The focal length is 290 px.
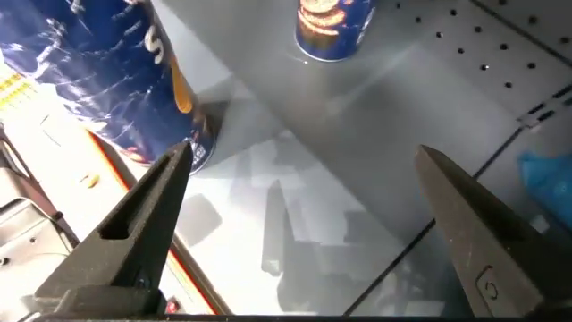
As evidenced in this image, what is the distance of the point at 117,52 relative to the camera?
0.11 meters

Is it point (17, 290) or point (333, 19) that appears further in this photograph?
point (17, 290)

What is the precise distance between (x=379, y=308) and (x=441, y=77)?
0.21m

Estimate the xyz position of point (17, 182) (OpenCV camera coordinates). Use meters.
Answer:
(-0.320, 0.025, 0.349)

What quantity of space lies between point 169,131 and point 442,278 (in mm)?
218

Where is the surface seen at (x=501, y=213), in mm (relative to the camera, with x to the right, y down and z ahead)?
(62, 15, 82)

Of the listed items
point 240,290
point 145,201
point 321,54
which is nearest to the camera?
point 145,201

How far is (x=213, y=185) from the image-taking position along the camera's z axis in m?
0.24

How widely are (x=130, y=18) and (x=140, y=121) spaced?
59mm

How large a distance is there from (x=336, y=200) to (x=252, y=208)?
0.07 m

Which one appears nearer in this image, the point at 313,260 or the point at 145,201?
the point at 145,201

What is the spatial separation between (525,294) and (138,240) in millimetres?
93

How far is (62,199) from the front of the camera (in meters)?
0.40

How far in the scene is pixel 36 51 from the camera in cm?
9.7

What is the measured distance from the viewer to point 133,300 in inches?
2.42

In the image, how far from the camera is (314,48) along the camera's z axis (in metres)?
0.28

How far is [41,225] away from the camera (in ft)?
1.17

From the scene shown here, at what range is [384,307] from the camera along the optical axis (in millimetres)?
208

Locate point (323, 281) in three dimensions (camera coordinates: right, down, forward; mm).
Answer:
(30, 88, 214)

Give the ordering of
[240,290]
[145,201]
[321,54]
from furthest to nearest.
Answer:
[321,54] > [240,290] > [145,201]

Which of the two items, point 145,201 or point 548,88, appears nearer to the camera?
point 145,201

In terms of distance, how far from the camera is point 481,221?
0.08 meters

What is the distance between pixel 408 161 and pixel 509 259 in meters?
0.19
